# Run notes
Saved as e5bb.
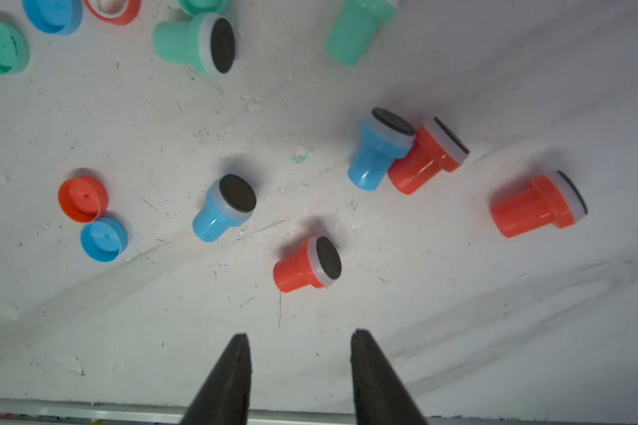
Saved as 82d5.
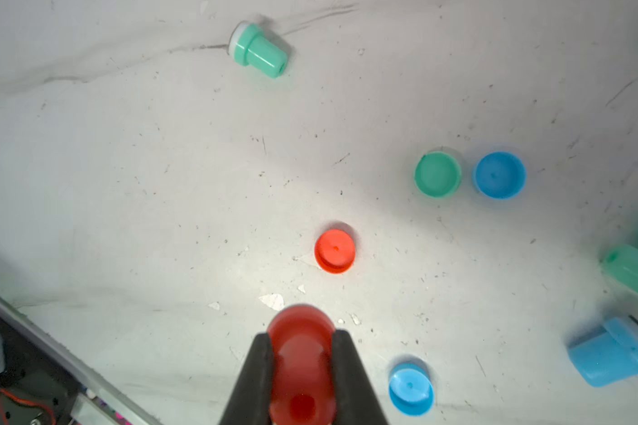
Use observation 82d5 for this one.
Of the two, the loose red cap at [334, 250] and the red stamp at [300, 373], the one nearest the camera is the red stamp.
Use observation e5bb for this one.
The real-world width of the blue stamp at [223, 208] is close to 2.3 cm.
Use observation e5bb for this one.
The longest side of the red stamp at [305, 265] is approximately 3.9 cm.
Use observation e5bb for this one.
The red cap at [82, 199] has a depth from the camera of 19.0 cm.
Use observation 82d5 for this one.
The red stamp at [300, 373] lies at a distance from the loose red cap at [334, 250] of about 13.0 cm.
